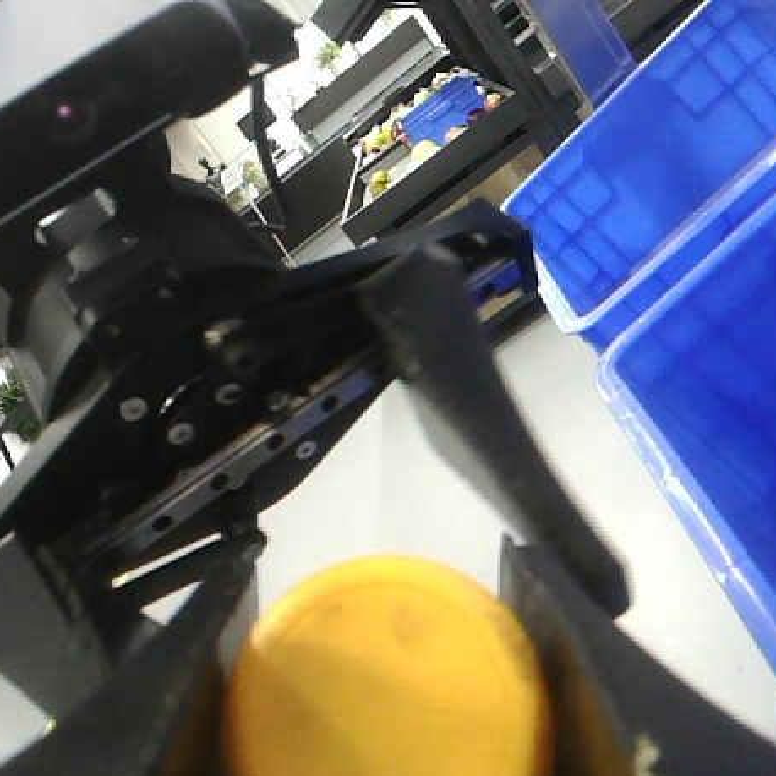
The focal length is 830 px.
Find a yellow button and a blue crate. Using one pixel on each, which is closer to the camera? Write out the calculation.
Yellow button: at (389, 692), depth: about 8.9 cm
Blue crate: at (758, 80), depth: about 85.9 cm
Depths: 8.9 < 85.9
Closer: yellow button
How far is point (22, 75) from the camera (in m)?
0.144
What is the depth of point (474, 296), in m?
0.191
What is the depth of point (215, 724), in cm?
8.9
